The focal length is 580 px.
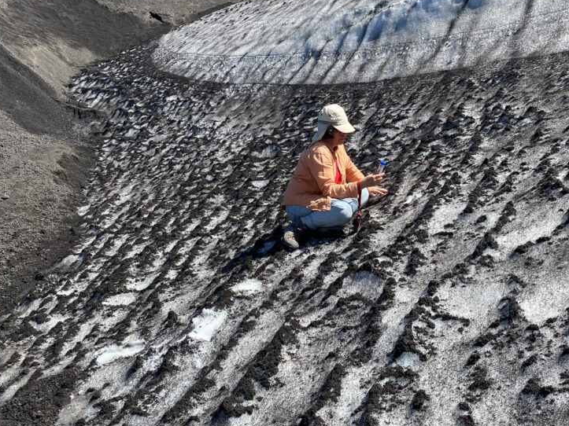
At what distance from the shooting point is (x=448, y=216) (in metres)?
5.51

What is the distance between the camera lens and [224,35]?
17229 mm

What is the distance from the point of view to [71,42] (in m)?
21.4

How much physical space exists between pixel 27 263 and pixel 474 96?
6758 millimetres

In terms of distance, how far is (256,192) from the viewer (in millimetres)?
8181

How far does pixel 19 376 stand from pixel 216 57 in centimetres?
1157

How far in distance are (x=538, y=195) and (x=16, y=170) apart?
30.8 feet

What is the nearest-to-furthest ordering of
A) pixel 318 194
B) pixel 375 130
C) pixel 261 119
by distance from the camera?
pixel 318 194
pixel 375 130
pixel 261 119

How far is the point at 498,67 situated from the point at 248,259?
17.6ft

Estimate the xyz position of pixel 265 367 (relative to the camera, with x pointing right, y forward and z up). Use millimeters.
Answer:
(-138, 4365, -1155)

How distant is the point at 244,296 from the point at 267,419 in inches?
65.5

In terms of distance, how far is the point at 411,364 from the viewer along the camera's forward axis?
12.8ft

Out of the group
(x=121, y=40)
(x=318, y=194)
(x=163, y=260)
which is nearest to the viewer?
(x=318, y=194)

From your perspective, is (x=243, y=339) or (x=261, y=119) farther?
(x=261, y=119)

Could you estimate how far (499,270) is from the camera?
14.6 feet

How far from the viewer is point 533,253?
447cm

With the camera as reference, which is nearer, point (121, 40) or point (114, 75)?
point (114, 75)

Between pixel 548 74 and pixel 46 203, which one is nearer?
pixel 548 74

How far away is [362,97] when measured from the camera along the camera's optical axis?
1019 centimetres

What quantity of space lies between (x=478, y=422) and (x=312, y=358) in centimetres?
138

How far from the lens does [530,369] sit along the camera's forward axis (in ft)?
11.4

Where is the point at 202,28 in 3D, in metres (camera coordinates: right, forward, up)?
(-2.74, 19.55, 6.21)

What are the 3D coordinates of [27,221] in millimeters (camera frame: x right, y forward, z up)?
(-4087, 9484, -128)
